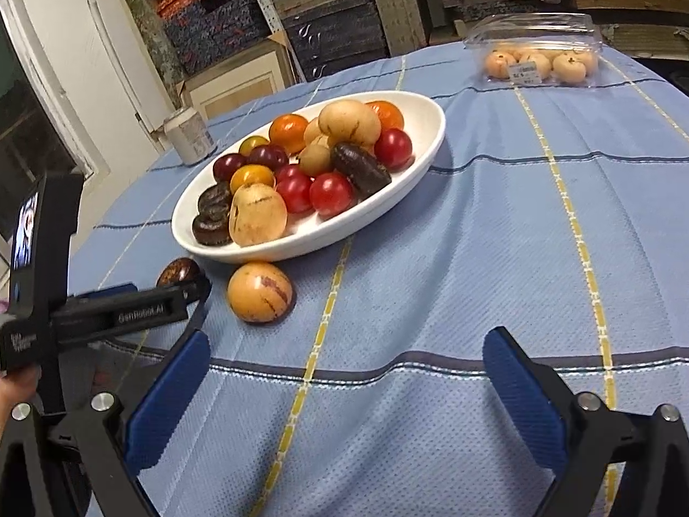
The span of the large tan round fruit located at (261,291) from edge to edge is 4.0 cm.
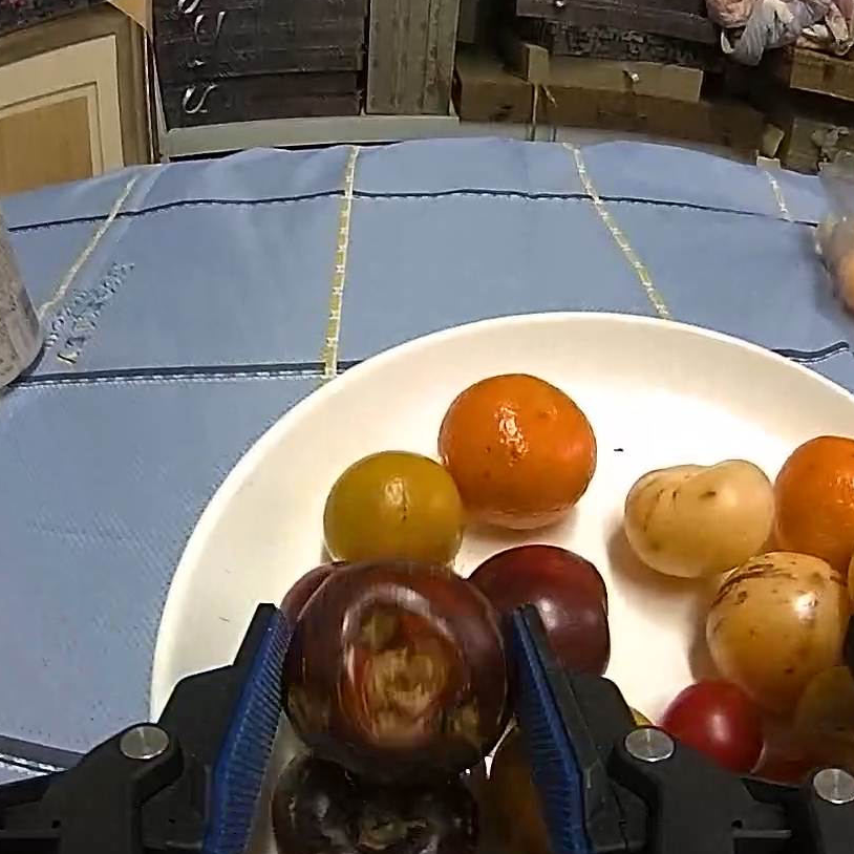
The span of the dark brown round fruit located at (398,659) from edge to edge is 3.8 cm.
